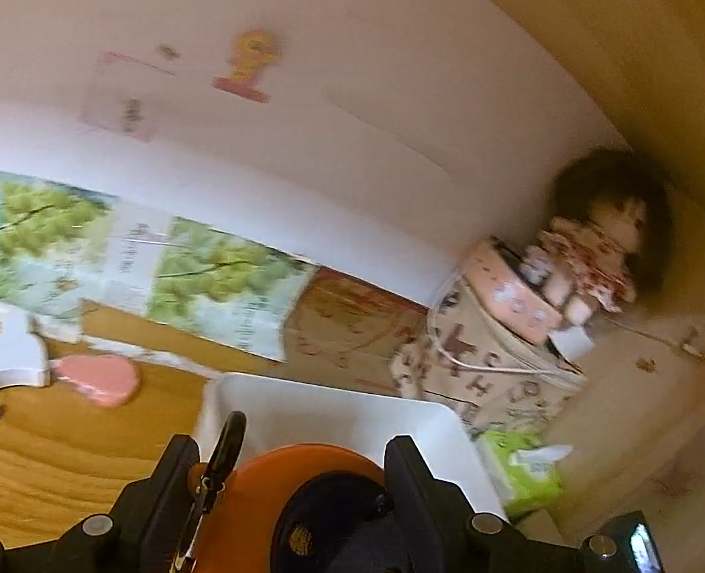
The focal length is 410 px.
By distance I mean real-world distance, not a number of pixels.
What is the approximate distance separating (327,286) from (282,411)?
186 mm

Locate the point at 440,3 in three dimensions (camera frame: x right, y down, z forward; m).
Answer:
(0.089, -0.258, 0.304)

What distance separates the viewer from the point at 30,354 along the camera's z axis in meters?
0.245

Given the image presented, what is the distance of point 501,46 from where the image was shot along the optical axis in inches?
13.26

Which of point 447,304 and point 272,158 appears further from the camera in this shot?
point 447,304

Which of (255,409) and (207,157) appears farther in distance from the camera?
(207,157)

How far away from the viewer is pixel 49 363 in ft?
0.852

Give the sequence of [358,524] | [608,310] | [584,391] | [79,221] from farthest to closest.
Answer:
[584,391] > [608,310] > [79,221] > [358,524]

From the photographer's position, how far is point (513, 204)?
446mm

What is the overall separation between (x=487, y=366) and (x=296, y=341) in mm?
218

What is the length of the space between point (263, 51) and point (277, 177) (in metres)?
0.119

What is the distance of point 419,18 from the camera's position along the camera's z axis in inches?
12.26

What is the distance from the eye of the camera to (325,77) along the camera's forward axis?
0.329 metres

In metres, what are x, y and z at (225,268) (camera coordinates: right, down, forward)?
(-0.130, -0.021, 0.411)

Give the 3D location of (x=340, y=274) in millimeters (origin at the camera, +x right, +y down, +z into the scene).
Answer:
(-13, -13, 450)

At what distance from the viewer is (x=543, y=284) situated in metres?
0.423

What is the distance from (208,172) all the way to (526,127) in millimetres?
327

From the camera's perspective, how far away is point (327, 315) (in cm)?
48.1

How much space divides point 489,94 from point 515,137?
57 mm

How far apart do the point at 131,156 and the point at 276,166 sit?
0.134m

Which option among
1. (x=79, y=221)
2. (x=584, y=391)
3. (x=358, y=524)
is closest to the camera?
(x=358, y=524)

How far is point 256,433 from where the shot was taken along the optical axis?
300 millimetres

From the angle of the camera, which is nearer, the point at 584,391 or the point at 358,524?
the point at 358,524
